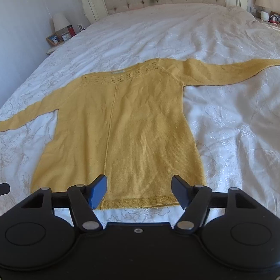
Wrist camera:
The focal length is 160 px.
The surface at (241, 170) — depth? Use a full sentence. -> The camera's distance to the surface at (241, 170) comes out to 26 centimetres.
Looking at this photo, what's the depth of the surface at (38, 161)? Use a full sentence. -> The surface at (38, 161) has a depth from the camera of 39 centimetres.
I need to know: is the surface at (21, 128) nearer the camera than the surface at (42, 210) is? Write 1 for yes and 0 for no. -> 0
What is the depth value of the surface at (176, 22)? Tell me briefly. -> The surface at (176, 22) is at a depth of 85 centimetres.
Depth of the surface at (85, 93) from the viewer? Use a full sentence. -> Along the camera's viewing axis, the surface at (85, 93) is 53 centimetres out.
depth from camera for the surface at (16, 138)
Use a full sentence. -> Looking through the camera, the surface at (16, 138) is about 48 centimetres away.
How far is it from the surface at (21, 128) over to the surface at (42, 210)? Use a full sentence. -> distance from the surface at (21, 128) to the surface at (42, 210) is roughly 64 centimetres
